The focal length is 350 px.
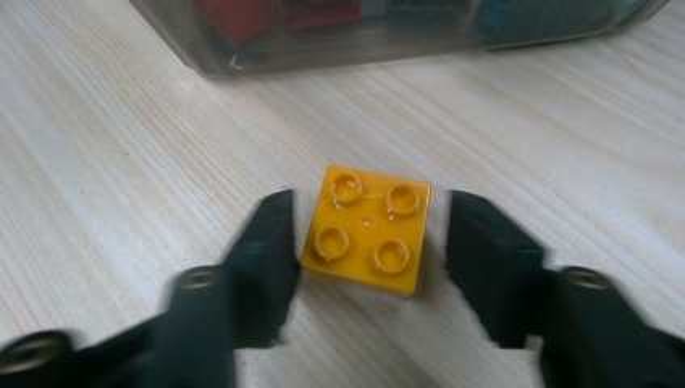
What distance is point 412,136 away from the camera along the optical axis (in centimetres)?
12.9

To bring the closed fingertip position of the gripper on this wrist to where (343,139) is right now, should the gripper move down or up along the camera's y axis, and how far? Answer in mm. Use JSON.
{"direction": "up", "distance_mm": 29}

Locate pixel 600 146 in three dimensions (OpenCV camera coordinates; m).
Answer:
(0.092, -0.017, 0.123)

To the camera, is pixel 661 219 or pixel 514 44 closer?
pixel 661 219

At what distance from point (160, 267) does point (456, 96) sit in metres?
0.123

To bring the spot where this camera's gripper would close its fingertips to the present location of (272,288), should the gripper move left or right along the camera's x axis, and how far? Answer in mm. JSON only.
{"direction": "left", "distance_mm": 23}

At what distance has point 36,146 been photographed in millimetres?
139

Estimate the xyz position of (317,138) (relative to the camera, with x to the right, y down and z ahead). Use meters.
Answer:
(-0.009, -0.021, 0.132)

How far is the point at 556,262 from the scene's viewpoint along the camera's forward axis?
10.9 centimetres

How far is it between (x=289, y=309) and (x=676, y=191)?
13.0 cm

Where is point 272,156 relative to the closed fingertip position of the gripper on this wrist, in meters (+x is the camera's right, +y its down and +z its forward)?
(-0.035, -0.023, 0.018)

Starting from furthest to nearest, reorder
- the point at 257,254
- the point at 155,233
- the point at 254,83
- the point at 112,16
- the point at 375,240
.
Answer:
1. the point at 112,16
2. the point at 254,83
3. the point at 155,233
4. the point at 375,240
5. the point at 257,254

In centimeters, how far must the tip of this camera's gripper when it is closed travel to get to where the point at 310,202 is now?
2.3

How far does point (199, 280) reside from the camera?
0.208 feet

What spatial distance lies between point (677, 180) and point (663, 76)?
0.143ft

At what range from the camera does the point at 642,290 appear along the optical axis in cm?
10.5

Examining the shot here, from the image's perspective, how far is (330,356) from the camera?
4.10 inches

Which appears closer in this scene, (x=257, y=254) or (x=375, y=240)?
(x=257, y=254)

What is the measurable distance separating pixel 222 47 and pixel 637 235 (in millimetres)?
150

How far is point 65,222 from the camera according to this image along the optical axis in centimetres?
12.6

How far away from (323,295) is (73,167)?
0.109 metres

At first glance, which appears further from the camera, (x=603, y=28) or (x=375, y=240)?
(x=603, y=28)

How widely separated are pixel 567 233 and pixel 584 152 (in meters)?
0.032

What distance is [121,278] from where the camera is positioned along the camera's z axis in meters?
0.117

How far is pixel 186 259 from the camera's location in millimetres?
118

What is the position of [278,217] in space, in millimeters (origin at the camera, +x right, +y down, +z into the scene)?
(-15, 5, 83)

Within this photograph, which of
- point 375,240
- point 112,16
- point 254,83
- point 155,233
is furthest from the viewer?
point 112,16
